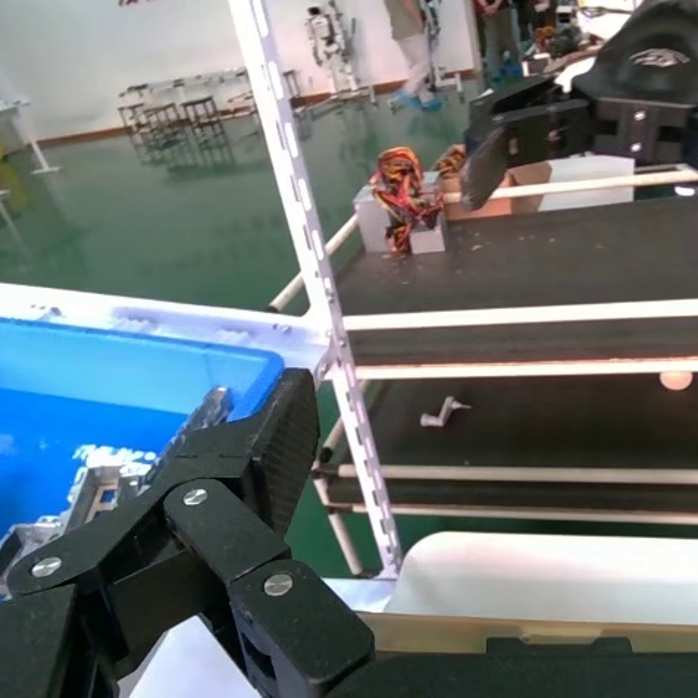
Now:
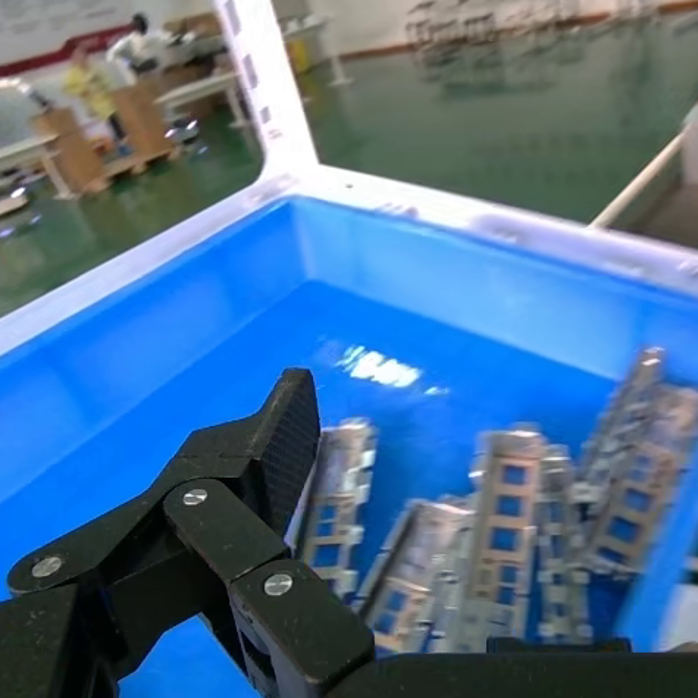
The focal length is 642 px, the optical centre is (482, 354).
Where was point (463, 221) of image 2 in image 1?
[103, 313]
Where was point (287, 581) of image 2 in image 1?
on the gripper
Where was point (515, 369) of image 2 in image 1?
[125, 423]
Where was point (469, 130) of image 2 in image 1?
[198, 211]
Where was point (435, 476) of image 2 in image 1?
[45, 511]
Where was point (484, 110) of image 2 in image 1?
[212, 191]
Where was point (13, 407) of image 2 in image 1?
out of view
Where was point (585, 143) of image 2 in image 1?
hidden
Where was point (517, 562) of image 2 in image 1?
hidden
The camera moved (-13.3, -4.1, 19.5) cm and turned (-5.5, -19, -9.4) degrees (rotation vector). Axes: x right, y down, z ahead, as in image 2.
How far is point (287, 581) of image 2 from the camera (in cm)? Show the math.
Same point in image 1: it moves with the camera, so can't triangulate
Depth by eye ≈ 8.5 cm
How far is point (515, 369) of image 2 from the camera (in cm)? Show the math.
Same point in image 1: (125, 423)
Lens distortion: small
Without the rotation = (125, 423) rotated by (5.5, 19, 9.4) degrees = (367, 320)
Parallax in x = 367 - 515 = -148 px
Pixels from centre = 367 - 482 = -115 px
Depth = (focal length * move right - pixels from centre * move ahead) / parallax = (642 * (-13.3) - (-115) * 19.5) / (-148) = (-8538.6 - (-2242.5)) / (-148) = -6296.1 / (-148) = 42.5 cm
